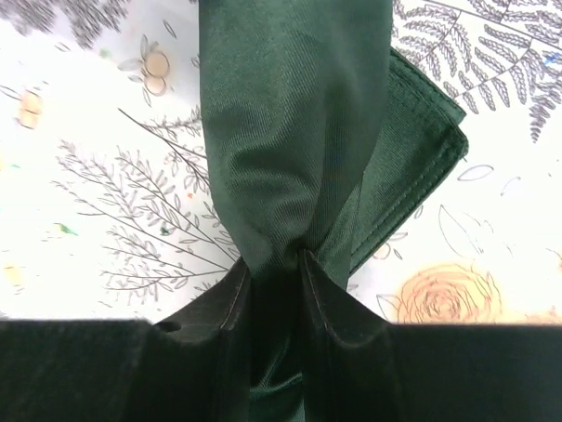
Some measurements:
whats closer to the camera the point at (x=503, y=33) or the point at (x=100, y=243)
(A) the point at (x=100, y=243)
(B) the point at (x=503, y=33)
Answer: B
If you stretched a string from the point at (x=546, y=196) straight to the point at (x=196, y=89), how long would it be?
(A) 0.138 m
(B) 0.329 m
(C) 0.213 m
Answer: A
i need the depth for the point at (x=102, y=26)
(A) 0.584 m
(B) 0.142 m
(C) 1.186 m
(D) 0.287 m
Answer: B
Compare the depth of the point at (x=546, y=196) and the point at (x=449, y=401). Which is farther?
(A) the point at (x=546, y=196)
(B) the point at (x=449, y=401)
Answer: A
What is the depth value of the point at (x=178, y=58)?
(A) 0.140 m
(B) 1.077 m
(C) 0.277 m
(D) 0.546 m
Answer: A
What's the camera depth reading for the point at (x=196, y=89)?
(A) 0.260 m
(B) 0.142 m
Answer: B
